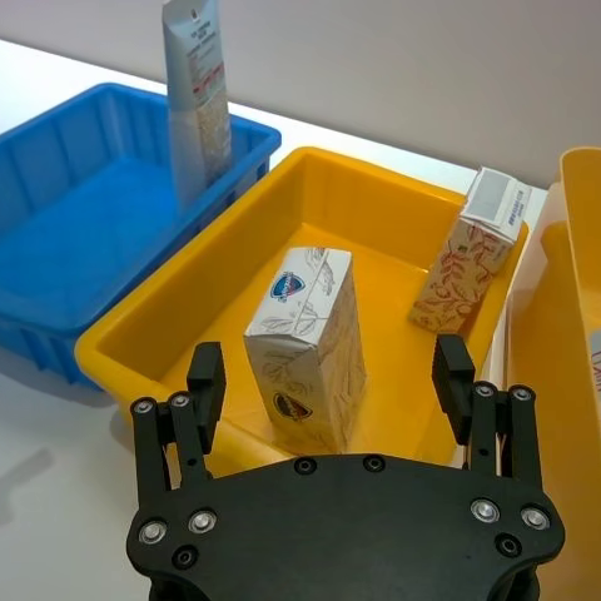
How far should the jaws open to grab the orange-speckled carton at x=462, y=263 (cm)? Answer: 3.4
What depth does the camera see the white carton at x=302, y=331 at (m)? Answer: 0.205
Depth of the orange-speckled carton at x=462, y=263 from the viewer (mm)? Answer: 296
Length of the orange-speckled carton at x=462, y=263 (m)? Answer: 0.111
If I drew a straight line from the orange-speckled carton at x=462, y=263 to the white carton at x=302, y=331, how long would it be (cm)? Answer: 13.5
